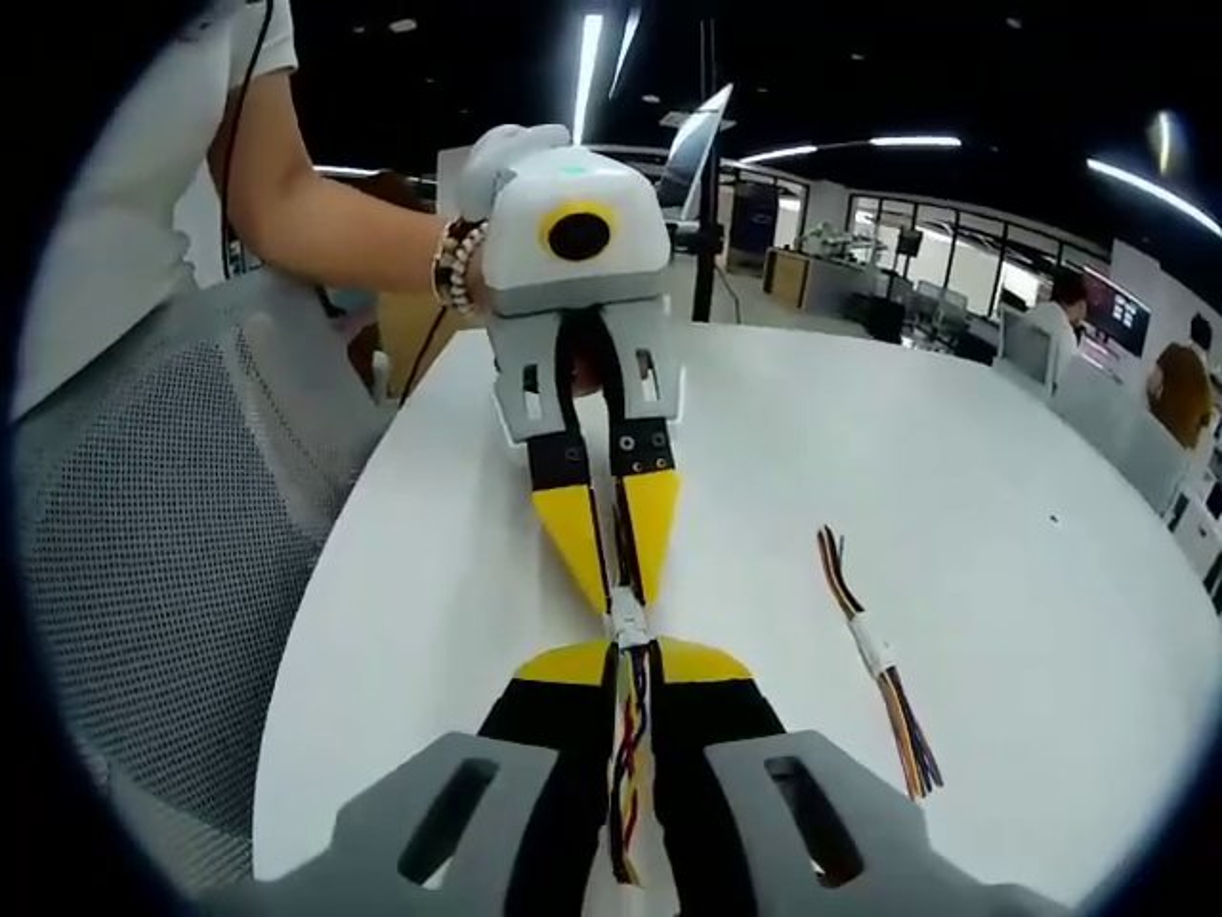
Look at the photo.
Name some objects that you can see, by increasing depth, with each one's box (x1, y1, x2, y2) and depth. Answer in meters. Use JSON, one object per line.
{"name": "computer monitor", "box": [657, 84, 733, 222], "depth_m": 0.515}
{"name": "computer monitor", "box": [895, 229, 922, 258], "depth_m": 3.150}
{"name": "gray mesh chair", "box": [934, 288, 968, 350], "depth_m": 3.519}
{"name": "gray mesh chair", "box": [907, 281, 941, 329], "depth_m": 3.850}

